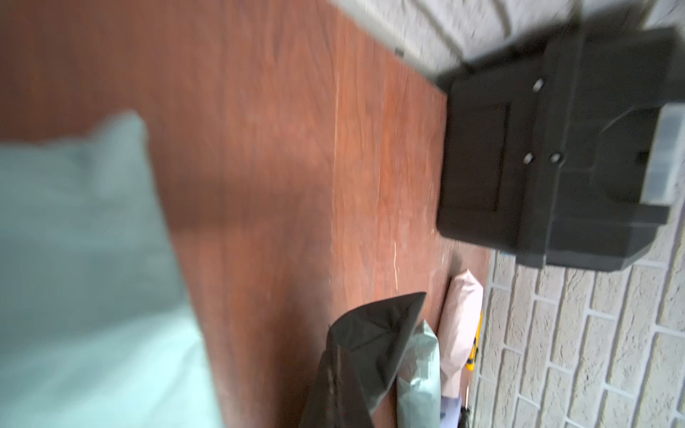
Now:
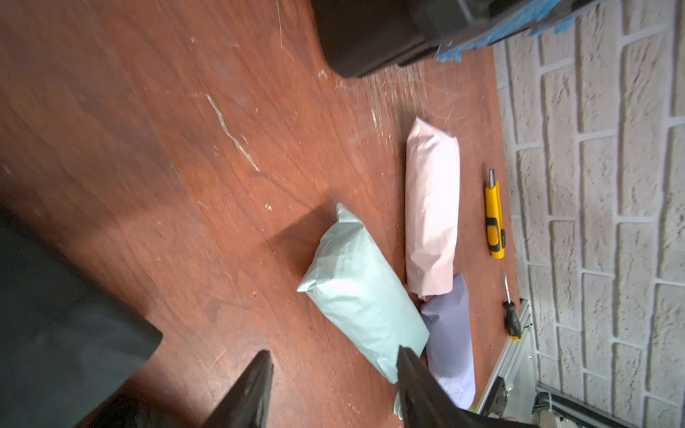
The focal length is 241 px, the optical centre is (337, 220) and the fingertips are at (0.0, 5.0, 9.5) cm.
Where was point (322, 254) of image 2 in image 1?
[417, 357]
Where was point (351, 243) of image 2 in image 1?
[432, 354]
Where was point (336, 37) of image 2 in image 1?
[455, 223]
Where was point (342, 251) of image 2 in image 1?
[429, 358]
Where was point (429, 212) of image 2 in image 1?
[459, 334]
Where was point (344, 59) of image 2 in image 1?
[449, 230]
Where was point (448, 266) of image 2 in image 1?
[458, 377]
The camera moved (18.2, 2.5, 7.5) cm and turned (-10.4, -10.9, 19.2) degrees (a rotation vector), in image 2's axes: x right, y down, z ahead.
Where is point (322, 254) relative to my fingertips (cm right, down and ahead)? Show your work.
Match in image 1: (417, 357)
Lens distortion: small
With the camera's turn undone = (417, 357) rotated by (10.4, 10.9, -19.2) degrees = (499, 274)
Shift in x = 499 - 322 = 177 px
Pixels from centre = 499 - 337 = 162 px
Depth = (focal length * move right - pixels from centre * move ahead) / shift = (241 * 18.2 - 162 * 7.5) / 177 = (4386.2 - 1215) / 177 = 3171.2 / 177 = 17.9 cm
Right of the camera = (x - centre x) * depth / focal length = (322 - 337) * 17.9 / 241 = -1.1 cm
Down from the camera = (y - centre y) * depth / focal length = (254 - 220) * 17.9 / 241 = 2.5 cm
Offset = (right, down, depth) - fingertips = (-1.1, 2.5, 17.9) - (0.0, 5.0, 9.5) = (-1.1, -2.5, 8.4) cm
Between the fingers? no
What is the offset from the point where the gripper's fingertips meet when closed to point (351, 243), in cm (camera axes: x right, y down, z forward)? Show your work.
Match in image 1: (432, 354)
Lens distortion: small
With the camera's turn undone = (432, 354) rotated by (10.4, 10.9, -19.2) degrees = (515, 267)
Shift in x = 515 - 351 = 164 px
Pixels from centre = 515 - 337 = 178 px
Depth = (focal length * move right - pixels from centre * move ahead) / shift = (241 * 18.2 - 178 * 7.5) / 164 = (4386.2 - 1335) / 164 = 3051.2 / 164 = 18.6 cm
Right of the camera = (x - centre x) * depth / focal length = (351 - 337) * 18.6 / 241 = 1.1 cm
Down from the camera = (y - centre y) * depth / focal length = (243 - 220) * 18.6 / 241 = 1.8 cm
Offset = (right, down, depth) - fingertips = (1.1, 1.8, 18.6) - (0.0, 5.0, 9.5) = (1.1, -3.2, 9.1) cm
Between the fingers? no
